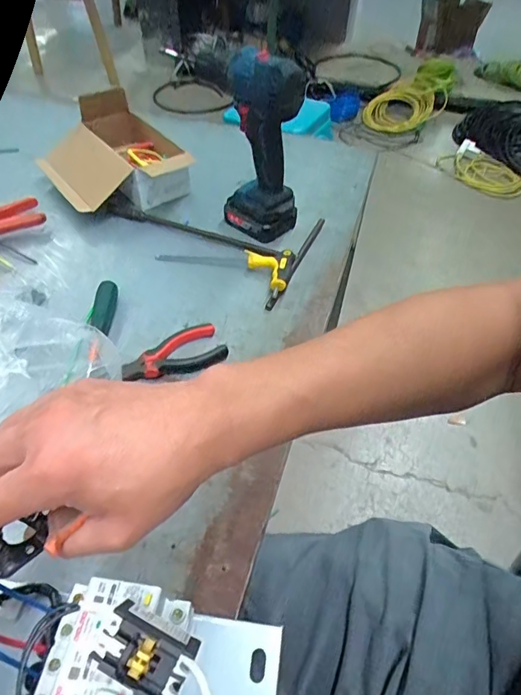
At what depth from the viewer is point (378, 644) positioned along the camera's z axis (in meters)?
0.417

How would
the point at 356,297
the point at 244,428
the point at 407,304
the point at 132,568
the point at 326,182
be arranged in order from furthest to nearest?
the point at 356,297, the point at 326,182, the point at 132,568, the point at 407,304, the point at 244,428

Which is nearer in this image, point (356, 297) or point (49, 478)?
point (49, 478)

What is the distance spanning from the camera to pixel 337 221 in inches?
27.49

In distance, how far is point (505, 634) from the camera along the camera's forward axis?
0.378 meters

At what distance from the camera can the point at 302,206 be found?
73.7 cm

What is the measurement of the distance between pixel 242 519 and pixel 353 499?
2.444 ft

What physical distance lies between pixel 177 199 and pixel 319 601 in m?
0.564

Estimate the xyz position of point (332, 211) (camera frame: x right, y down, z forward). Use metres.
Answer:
(0.111, -0.209, 0.723)

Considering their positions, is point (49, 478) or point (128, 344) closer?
point (49, 478)

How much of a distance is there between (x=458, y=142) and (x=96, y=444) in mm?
2532

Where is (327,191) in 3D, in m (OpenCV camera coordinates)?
(0.108, -0.250, 0.755)

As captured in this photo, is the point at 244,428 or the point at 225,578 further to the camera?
the point at 225,578

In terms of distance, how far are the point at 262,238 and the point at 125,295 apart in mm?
204

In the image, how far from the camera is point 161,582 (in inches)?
14.31

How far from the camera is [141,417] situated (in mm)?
258

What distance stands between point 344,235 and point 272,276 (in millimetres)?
158

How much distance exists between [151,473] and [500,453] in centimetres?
101.4

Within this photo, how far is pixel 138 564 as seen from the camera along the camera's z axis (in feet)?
1.216

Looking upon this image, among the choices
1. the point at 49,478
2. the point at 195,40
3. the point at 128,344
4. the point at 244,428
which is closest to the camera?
the point at 49,478

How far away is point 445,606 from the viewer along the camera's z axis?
40.9 cm

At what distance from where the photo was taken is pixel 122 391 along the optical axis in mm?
275

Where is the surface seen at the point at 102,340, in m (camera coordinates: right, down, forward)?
(-0.156, -0.007, 0.464)
